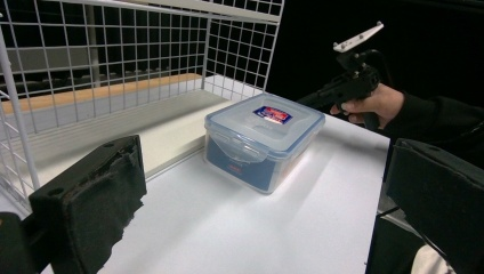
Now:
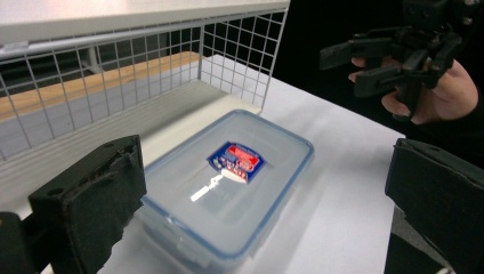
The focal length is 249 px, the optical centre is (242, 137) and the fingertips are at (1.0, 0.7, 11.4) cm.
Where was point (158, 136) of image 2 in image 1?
[168, 124]
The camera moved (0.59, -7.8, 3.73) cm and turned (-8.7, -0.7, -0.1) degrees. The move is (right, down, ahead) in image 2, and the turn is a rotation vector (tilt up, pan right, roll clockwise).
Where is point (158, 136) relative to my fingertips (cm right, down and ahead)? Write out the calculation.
Match in image 1: (168, 124)
Lens distortion: small
Corrected for the turn = (168, 124) rotated by (8.7, 0.7, 0.1) degrees = (170, 85)
Shift in y = 85 − 136 = -51 px
Pixels from centre = 85 − 137 = -52 px
Depth = (focal length × move down − pixels from centre × move ahead) / shift = (249 × (-7.8) − (-52) × 3.73) / (-51) = (-1942.2 − (-193.96)) / (-51) = -1748.24 / (-51) = 34.3 cm
Right of the camera = (x − centre x) × depth / focal length = (158 − 242) × 34.3 / 249 = -11.6 cm
Down from the camera = (y − centre y) × depth / focal length = (136 − 137) × 34.3 / 249 = -0.1 cm
From the fingertips = (right, down, depth) − fingertips = (-11.6, -0.1, 34.3) − (1.0, 0.7, 11.4) = (-12.6, -0.8, 22.9) cm
Would closing now pinch that exact spot? no
